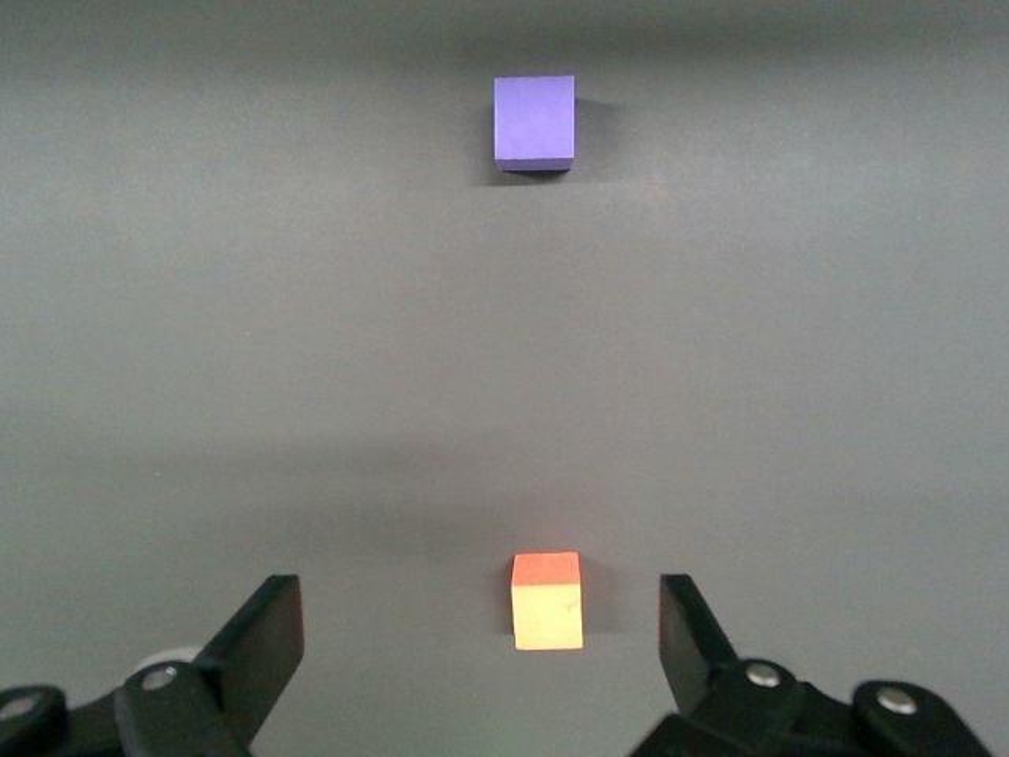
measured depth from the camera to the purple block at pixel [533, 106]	46 cm
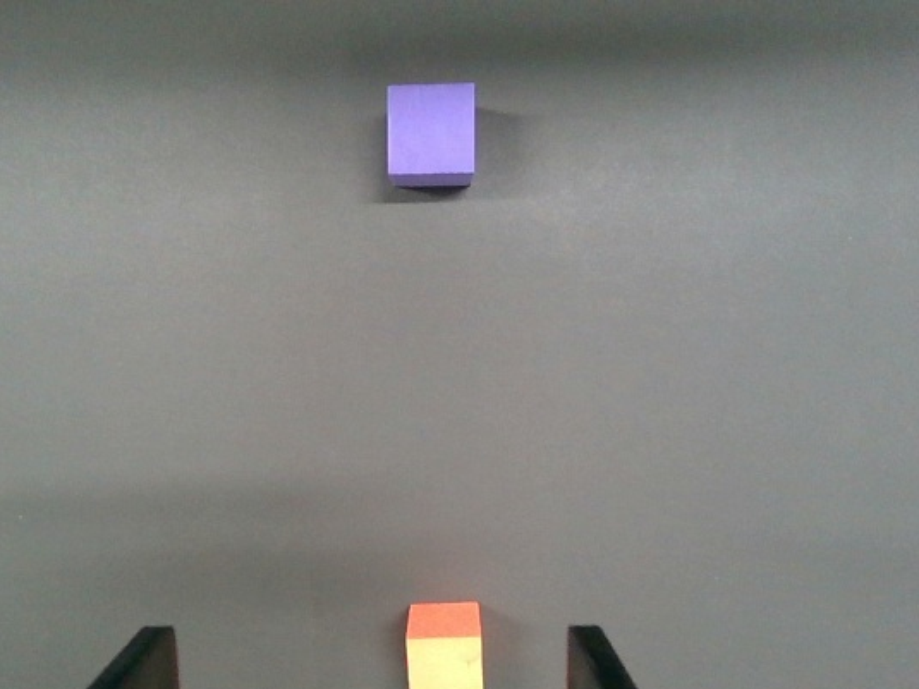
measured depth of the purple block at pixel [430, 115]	46 cm
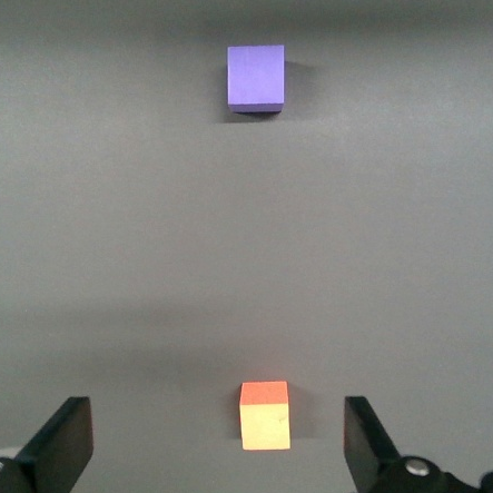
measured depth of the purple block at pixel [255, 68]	46 cm
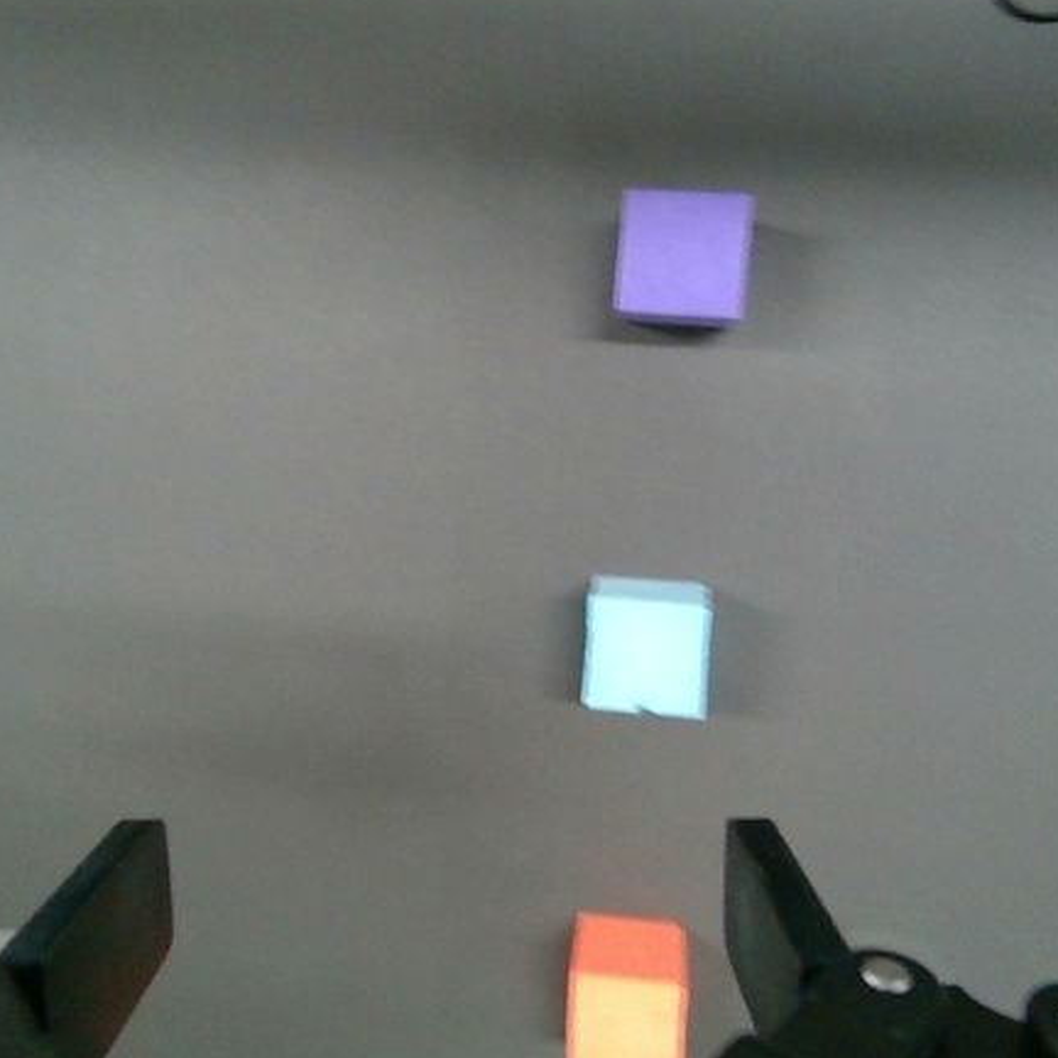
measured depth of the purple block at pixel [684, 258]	47 cm
